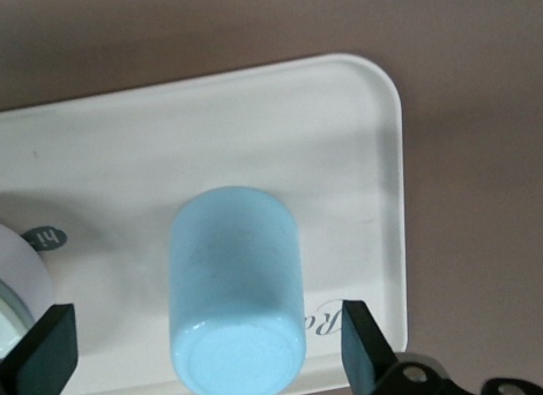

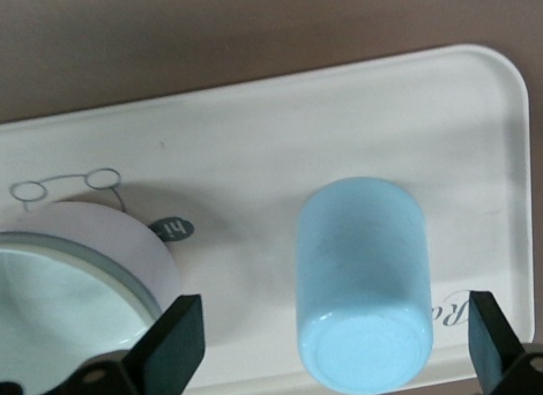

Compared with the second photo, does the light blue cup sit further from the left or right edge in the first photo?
Right.
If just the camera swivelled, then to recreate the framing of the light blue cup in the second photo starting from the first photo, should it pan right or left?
Left.
